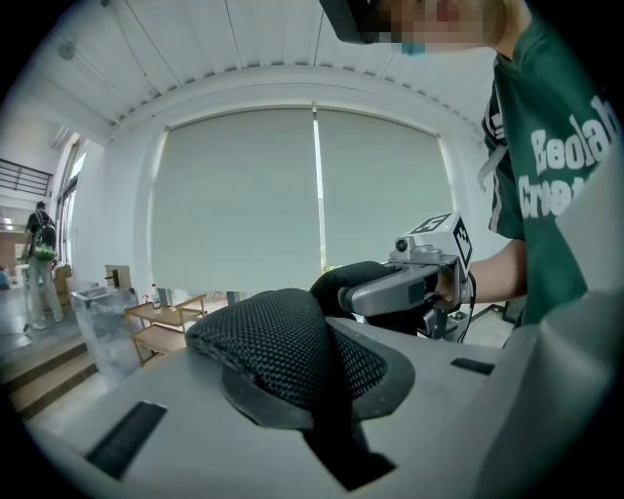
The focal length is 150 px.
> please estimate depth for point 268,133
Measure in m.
1.304 m.
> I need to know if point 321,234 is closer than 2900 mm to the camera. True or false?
True.
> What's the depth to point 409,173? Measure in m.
1.489 m.
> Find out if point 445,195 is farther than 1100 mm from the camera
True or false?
True.
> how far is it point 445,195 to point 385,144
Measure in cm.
107.6 cm.
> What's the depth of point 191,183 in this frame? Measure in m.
1.208 m.
